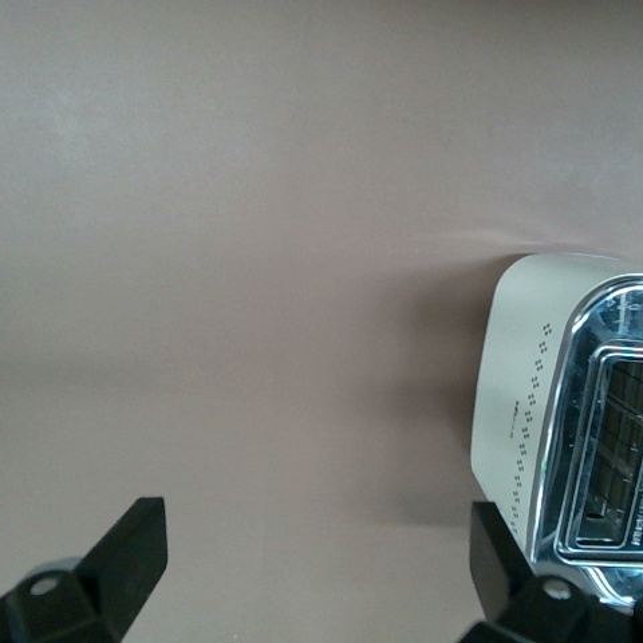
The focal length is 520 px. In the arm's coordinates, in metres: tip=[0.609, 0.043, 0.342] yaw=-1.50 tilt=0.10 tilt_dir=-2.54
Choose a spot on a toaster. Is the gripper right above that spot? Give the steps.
Toaster: at (626, 385)
Spot straight below the gripper: (324, 315)
Gap right in the image ≈ 0.215 m
Gap up in the image ≈ -0.026 m
Image right, in the arm's axes = (cos(yaw), sin(yaw)) = (cos(-1.50), sin(-1.50)) = (0.071, -0.997)
Image up, in the arm's axes = (-sin(yaw), cos(yaw)) = (0.997, 0.071)
Move = gap right × image right + gap up × image up = 0.215 × (0.071, -0.997) + (-0.026) × (0.997, 0.071) = (-0.011, -0.216) m
Target = tip + move = (0.609, 0.043) + (-0.011, -0.216) = (0.598, -0.173) m
Length of the move = √((-0.011)² + (-0.216)²) = 0.216 m
Lined up (within 0.02 m)? 0.216 ≥ 0.02, so no
